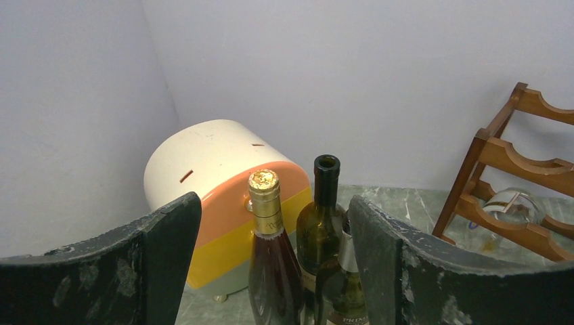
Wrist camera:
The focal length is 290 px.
The dark wine bottle at (275,284) lies roughly 22.1 cm from the fingertips.
The camera depth at the dark green bottle at (319,219) is 35.7 cm.
Centering the tool tip on the dark green bottle at (319,219) calls for a sideways translation of 4.6 cm right.
